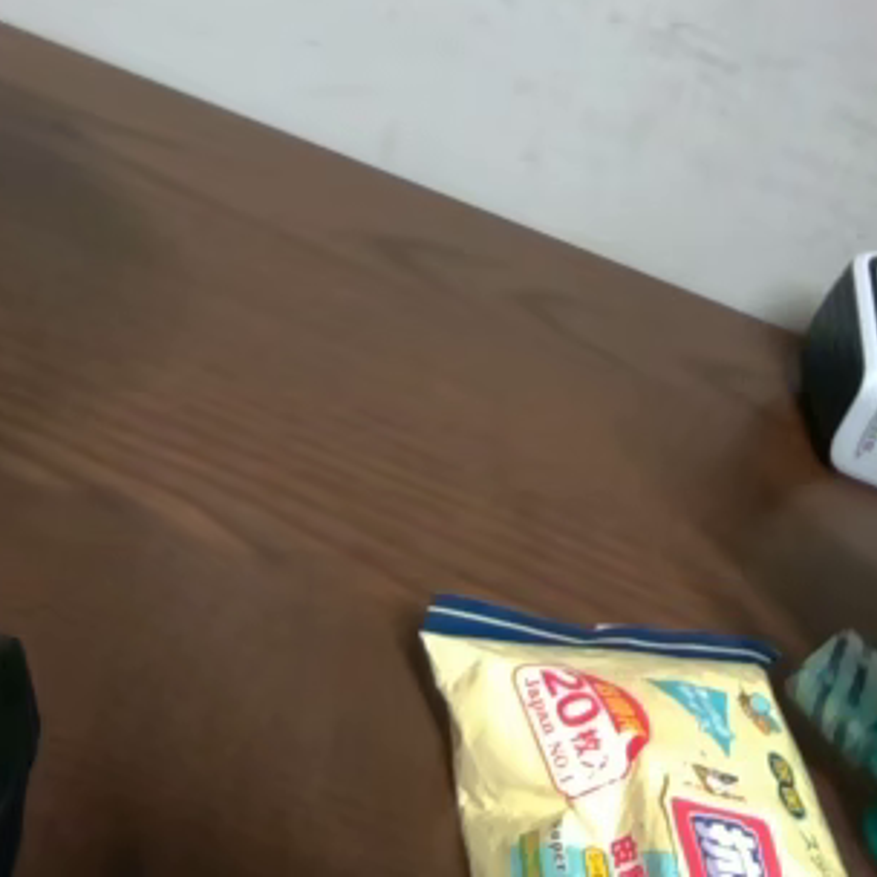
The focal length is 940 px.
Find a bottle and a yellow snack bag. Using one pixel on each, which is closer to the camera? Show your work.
Bottle: pixel (858, 693), depth ≈ 32.1 cm
Yellow snack bag: pixel (627, 763), depth ≈ 25.7 cm
Compare the depths: 25.7 < 32.1
Closer: yellow snack bag
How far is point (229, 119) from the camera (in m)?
0.578
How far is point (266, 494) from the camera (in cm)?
34.1
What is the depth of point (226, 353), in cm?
39.7
